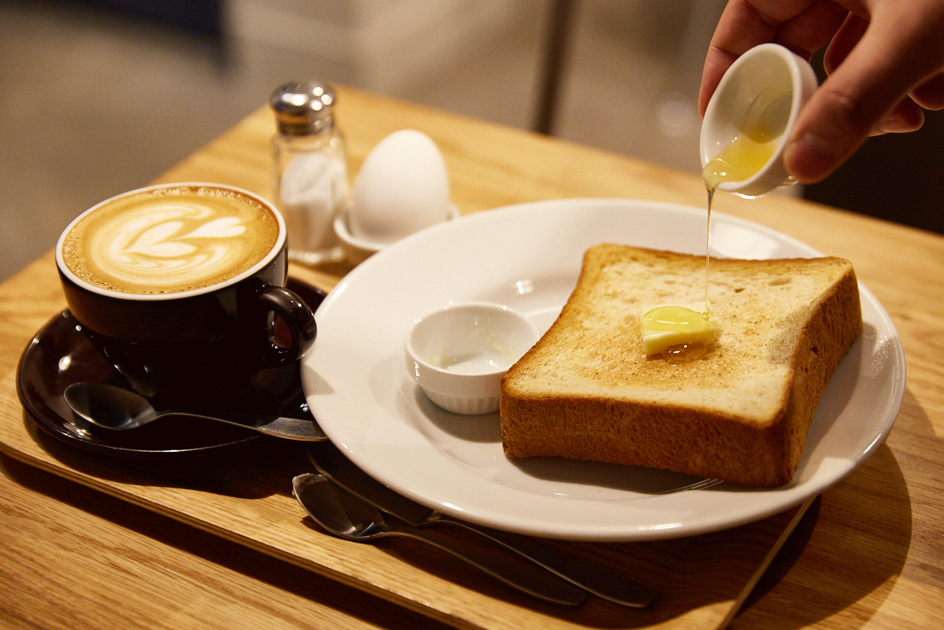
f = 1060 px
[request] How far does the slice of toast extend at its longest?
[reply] About 150 mm.
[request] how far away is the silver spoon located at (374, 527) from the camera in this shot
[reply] About 409 mm.
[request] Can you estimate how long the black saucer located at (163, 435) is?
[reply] About 125 mm.
